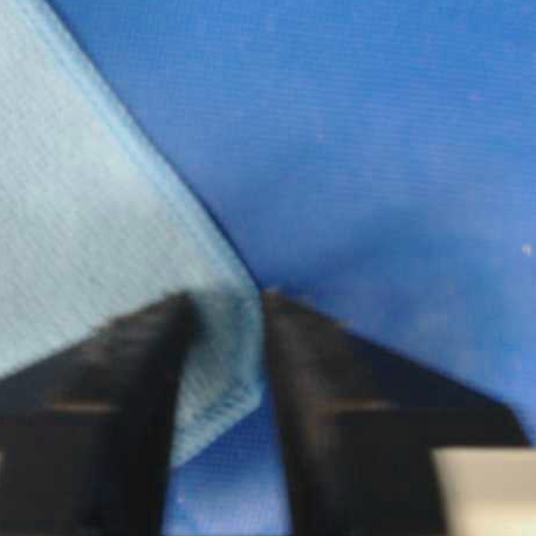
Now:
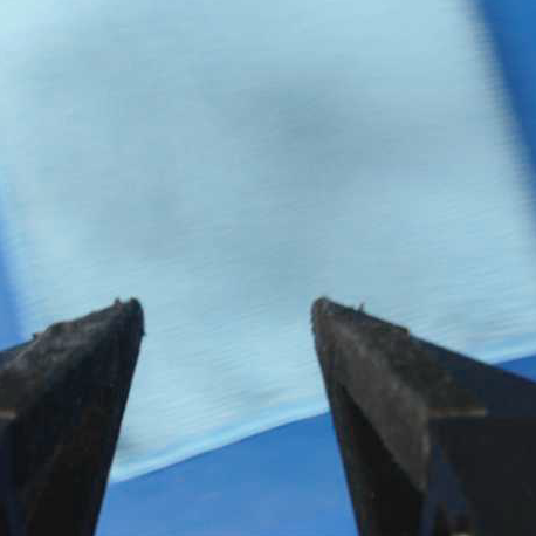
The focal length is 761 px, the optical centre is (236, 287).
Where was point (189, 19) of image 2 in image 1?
out of view
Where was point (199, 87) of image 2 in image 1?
out of view
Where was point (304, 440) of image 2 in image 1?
out of view
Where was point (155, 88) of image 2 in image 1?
out of view
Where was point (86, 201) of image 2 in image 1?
out of view
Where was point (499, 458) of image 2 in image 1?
on the gripper
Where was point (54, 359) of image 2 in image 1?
on the gripper
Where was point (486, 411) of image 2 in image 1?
on the gripper
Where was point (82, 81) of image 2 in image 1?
out of view
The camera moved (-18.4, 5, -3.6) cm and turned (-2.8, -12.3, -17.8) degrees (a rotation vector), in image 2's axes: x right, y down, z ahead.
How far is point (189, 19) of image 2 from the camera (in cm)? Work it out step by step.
In image 1: out of view, so can't triangulate
Estimated depth: about 22.7 cm
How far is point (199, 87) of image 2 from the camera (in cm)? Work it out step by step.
In image 1: out of view, so can't triangulate
Estimated depth: about 22.6 cm
